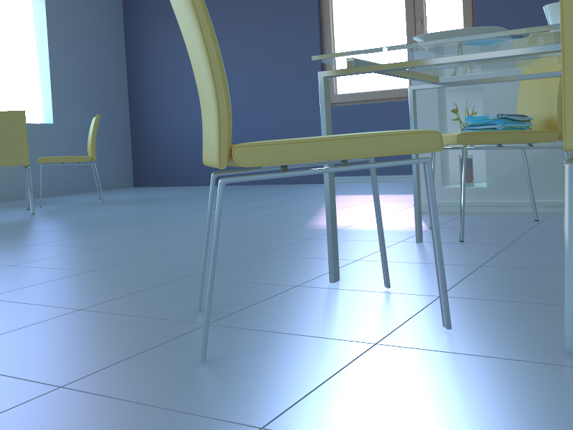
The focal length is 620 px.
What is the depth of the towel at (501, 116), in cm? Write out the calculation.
Edges: (465, 118), (532, 117)
Real size ~ 25.5 cm
Size in pixels = sqrt((532 - 465)**2 + (118 - 117)**2) = 67 px
Depth = focal length * real size / size in pixels = 620 * 25.5 / 67 = 236.0 cm
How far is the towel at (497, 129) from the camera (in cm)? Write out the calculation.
Edges: (463, 129), (531, 128)
Real size ~ 25.7 cm
Size in pixels = sqrt((531 - 463)**2 + (129 - 128)**2) = 68 px
Depth = focal length * real size / size in pixels = 620 * 25.7 / 68 = 234.3 cm
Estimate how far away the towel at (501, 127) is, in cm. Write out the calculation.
Edges: (462, 128), (532, 126)
Real size ~ 26.1 cm
Size in pixels = sqrt((532 - 462)**2 + (128 - 126)**2) = 70 px
Depth = focal length * real size / size in pixels = 620 * 26.1 / 70 = 231.2 cm
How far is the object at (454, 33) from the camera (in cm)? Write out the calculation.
Edges: (413, 39), (502, 27)
Real size ~ 22.3 cm
Size in pixels = sqrt((502 - 413)**2 + (39 - 27)**2) = 90 px
Depth = focal length * real size / size in pixels = 620 * 22.3 / 90 = 153.6 cm
